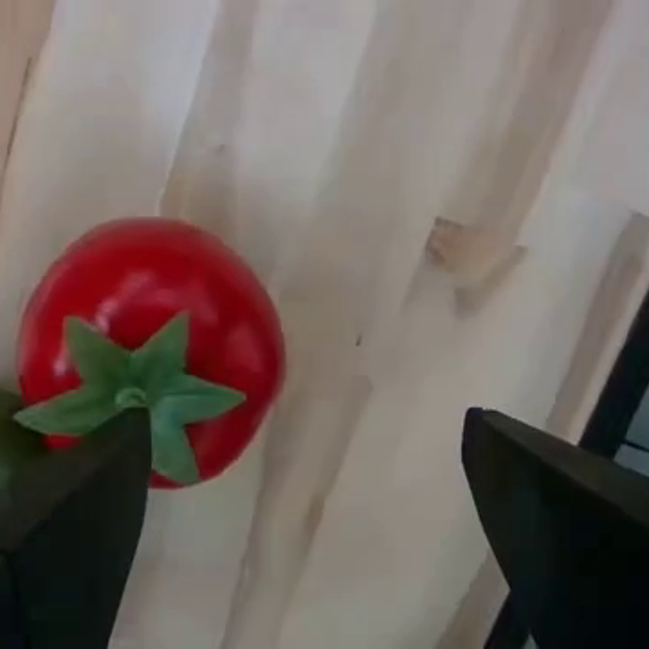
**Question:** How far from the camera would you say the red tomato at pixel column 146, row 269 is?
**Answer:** About 5.3 in

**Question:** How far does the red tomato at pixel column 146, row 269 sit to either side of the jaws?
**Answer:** 1.4 in left

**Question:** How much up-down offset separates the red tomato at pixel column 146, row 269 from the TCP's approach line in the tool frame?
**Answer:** 0.9 in up

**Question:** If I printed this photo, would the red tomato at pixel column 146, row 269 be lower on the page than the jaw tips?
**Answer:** No

